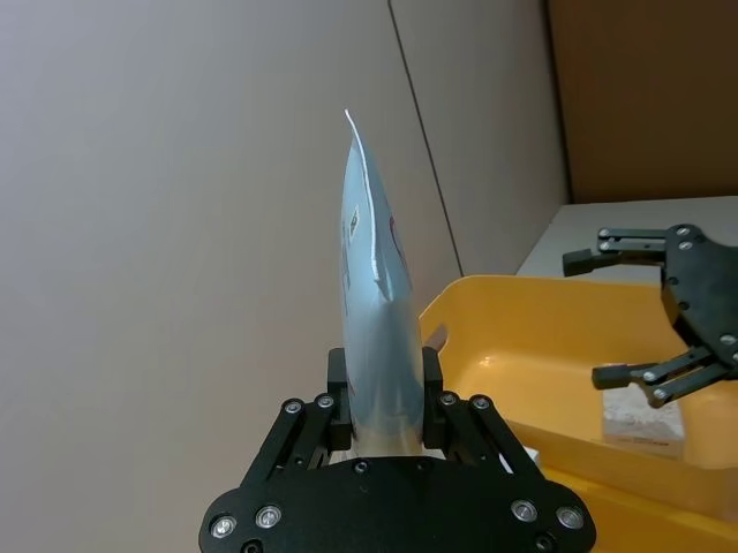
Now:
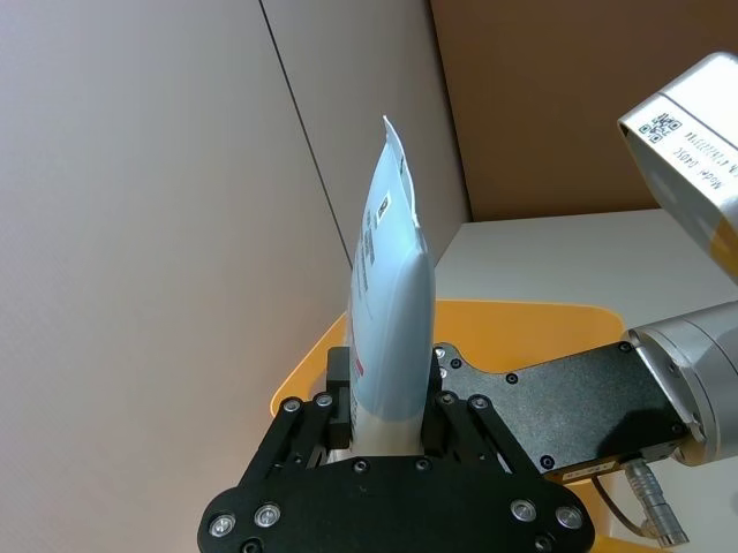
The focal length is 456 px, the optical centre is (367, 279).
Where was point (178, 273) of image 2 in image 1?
[301, 238]
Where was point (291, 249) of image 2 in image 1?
[398, 222]
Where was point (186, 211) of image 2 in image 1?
[310, 180]
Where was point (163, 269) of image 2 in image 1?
[289, 233]
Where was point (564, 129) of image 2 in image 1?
[686, 105]
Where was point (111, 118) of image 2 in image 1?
[253, 91]
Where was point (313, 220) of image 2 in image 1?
[419, 195]
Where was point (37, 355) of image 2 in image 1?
[190, 303]
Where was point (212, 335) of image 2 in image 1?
[327, 299]
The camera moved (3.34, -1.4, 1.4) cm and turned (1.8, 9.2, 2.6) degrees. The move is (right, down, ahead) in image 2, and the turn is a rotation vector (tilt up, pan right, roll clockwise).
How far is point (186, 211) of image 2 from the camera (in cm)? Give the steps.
In image 1: (310, 180)
Lens distortion: small
Without the rotation = (310, 180) rotated by (-1.8, -9.2, -2.6) degrees = (230, 196)
Shift in x = 230 - 186 = 44 px
Pixels from centre = 230 - 367 = -137 px
Depth = (focal length * move right - pixels from centre * move ahead) / shift = (456 * 3.34 - (-137) * 1.4) / 44 = (1523.04 - (-191.8)) / 44 = 1714.84 / 44 = 39.0 cm
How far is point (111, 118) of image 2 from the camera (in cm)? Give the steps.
In image 1: (253, 91)
Lens distortion: small
Without the rotation = (253, 91) rotated by (-1.8, -9.2, -2.6) degrees = (165, 105)
Shift in x = 165 - 111 = 54 px
Pixels from centre = 165 - 367 = -202 px
Depth = (focal length * move right - pixels from centre * move ahead) / shift = (456 * 3.34 - (-202) * 1.4) / 54 = (1523.04 - (-282.8)) / 54 = 1805.84 / 54 = 33.4 cm
